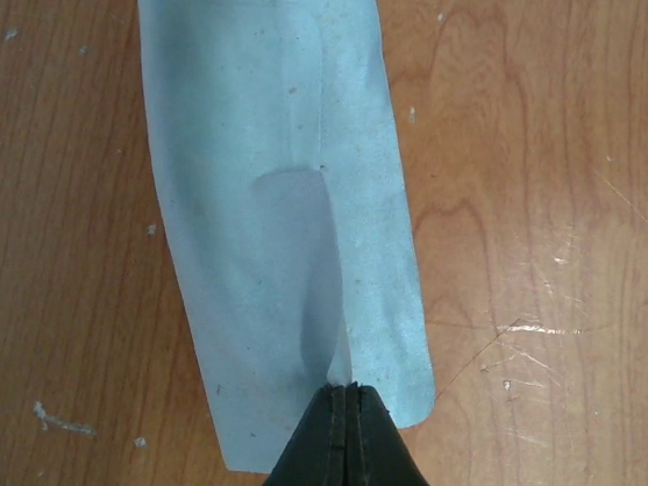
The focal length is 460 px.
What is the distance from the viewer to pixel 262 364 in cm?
13.3

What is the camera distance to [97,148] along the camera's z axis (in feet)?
0.47

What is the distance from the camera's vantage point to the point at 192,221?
0.442ft

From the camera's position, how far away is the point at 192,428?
0.14 meters

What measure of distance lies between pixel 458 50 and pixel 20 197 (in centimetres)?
14.2

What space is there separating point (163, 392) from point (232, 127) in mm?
82

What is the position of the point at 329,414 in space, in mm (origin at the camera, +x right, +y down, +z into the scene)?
(1, 30, 79)

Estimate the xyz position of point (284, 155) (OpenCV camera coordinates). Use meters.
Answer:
(-0.012, -0.026, 0.137)

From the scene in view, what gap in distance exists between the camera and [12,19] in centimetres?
14.4

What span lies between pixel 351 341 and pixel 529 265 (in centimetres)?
5.8

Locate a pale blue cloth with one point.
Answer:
(273, 201)

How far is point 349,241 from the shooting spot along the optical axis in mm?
135

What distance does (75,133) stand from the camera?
0.14m

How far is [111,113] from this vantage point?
0.466ft

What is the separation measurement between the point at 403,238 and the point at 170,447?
94mm
